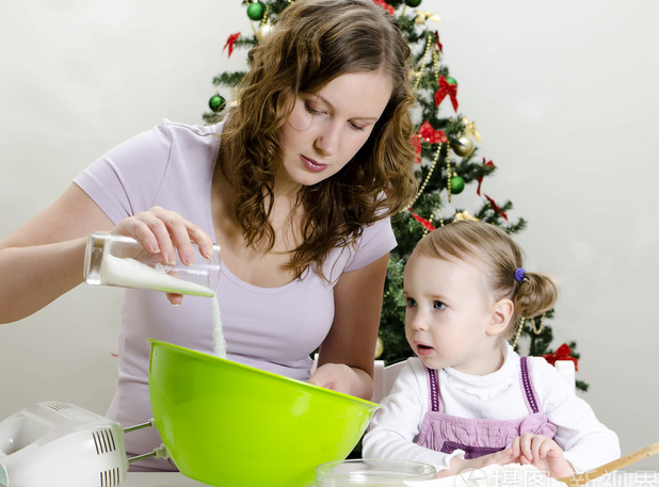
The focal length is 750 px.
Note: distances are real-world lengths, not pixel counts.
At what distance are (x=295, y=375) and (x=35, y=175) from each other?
79.9 inches

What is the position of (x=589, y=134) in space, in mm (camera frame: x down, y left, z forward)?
(-457, -1091, 3157)

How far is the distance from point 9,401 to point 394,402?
2.31 m

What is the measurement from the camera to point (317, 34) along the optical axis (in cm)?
126

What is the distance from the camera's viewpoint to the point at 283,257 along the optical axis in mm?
1459

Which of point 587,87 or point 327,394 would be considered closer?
point 327,394

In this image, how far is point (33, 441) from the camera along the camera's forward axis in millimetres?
933

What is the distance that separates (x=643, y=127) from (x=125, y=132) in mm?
2175

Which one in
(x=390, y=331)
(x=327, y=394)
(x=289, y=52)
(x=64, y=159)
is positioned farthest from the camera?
(x=64, y=159)

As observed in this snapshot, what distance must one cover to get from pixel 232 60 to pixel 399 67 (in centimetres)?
201

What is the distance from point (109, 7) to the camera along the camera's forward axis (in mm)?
3141

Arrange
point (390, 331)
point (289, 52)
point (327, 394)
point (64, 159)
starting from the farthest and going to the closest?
point (64, 159) > point (390, 331) > point (289, 52) > point (327, 394)

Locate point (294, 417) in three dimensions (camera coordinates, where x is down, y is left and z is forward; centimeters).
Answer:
(20, 4, 85)

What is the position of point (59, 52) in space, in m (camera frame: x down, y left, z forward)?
(-0.79, 1.12, 3.07)

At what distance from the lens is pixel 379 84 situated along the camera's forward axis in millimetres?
1294

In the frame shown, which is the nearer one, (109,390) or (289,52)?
(289,52)

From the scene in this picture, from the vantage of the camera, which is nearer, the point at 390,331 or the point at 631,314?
the point at 390,331

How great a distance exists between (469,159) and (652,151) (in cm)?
91

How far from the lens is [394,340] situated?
246cm

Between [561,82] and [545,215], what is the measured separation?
0.57 meters

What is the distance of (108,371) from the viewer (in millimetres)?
3142

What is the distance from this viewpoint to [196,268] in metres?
0.94

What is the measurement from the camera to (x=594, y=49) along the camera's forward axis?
3160 mm
